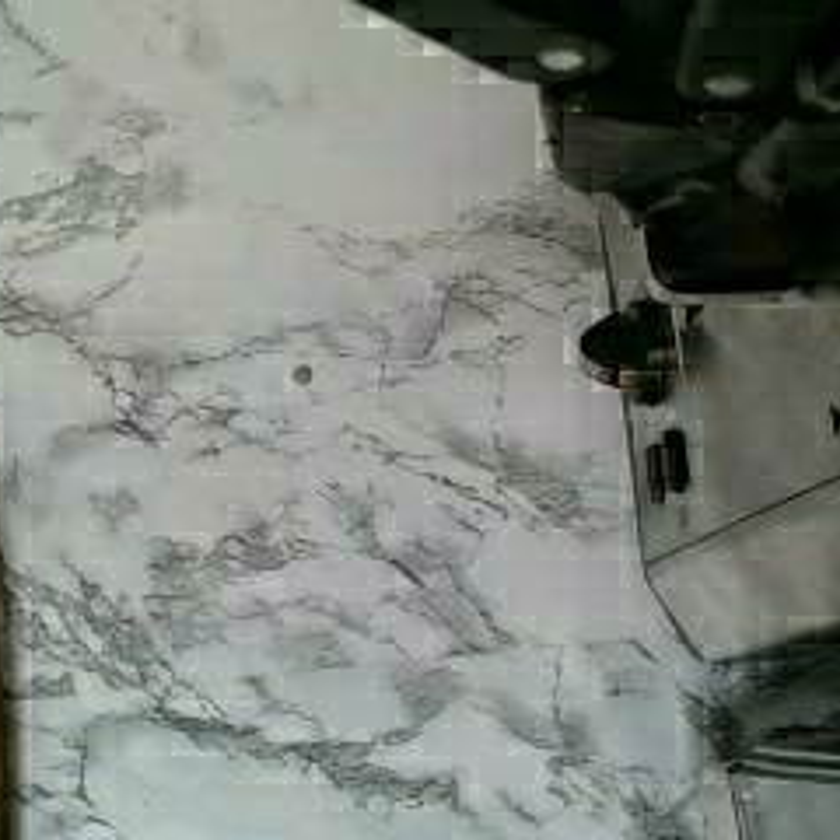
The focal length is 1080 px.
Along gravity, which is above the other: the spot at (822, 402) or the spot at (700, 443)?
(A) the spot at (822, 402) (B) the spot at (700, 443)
A
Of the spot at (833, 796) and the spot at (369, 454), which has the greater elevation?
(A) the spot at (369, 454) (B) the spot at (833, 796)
B
